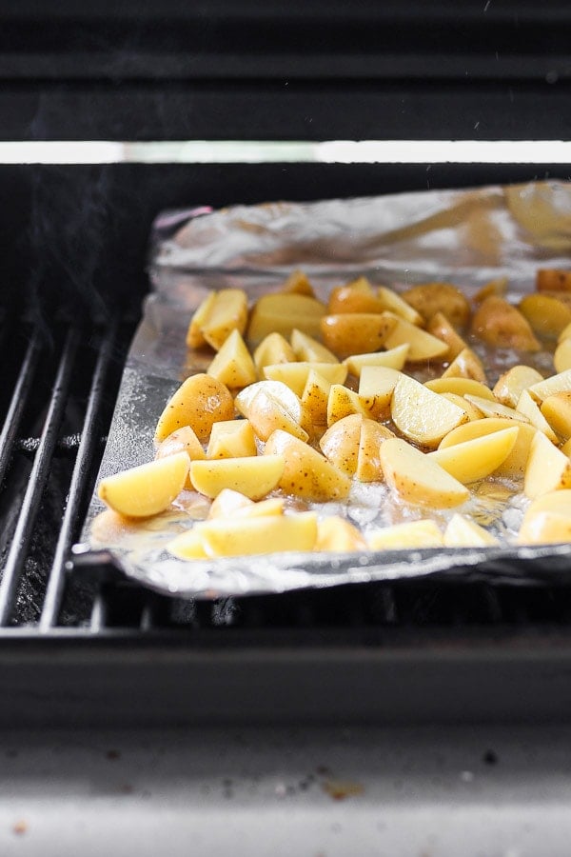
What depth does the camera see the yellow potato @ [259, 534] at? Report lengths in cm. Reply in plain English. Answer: From the look of it, the yellow potato @ [259, 534] is 63.6 centimeters from the camera.
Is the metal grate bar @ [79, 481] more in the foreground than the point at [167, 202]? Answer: Yes
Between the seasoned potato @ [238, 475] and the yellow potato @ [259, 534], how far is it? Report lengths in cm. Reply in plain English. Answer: A string stretched from the yellow potato @ [259, 534] to the seasoned potato @ [238, 475] would measure 6.3 centimeters.
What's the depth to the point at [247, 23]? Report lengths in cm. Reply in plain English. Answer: Looking through the camera, the point at [247, 23] is about 71.1 centimeters away.
